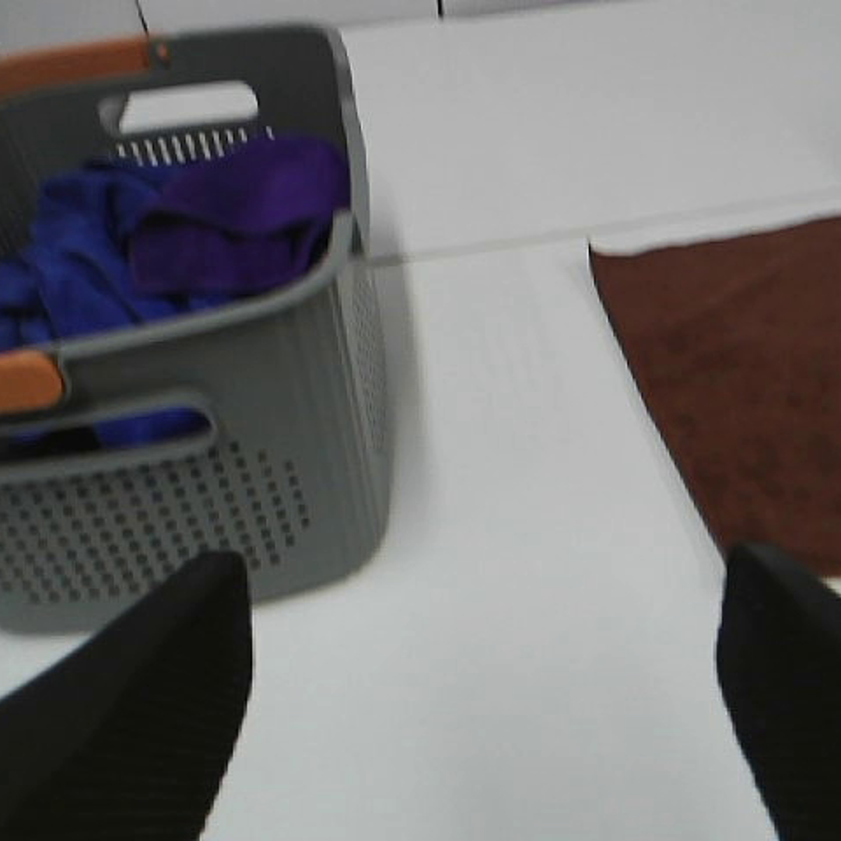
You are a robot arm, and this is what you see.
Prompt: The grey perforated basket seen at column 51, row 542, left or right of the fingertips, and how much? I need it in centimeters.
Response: About 20.1 centimeters to the left.

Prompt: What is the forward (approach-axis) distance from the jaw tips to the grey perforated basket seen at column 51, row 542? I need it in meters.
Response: 0.262 meters along the approach axis.

